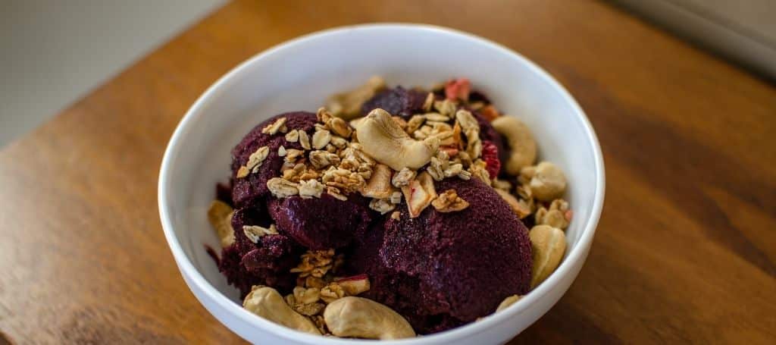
Prompt: At what distance from the camera does the cashew nut located at <364, 319> appear? (in centimeters) Digits only.
Response: 27.8

Prompt: Along whichever side is longest, how long is the cashew nut located at <364, 319>? (in centimeters) Digits only.
Response: 2.6

Prompt: What's the minimum gripper opening that fits around the purple açaí scoop located at <447, 258>? (in centimeters) Digits only.
Response: 5.0

Prompt: Let me know the depth of the purple açaí scoop located at <447, 258>. (in centimeters) Digits only.
Response: 27.7

Prompt: What is the true 3D distance from the purple açaí scoop located at <447, 258> to the cashew nut located at <364, 319>? (in centimeters) Digits only.
Response: 2.8

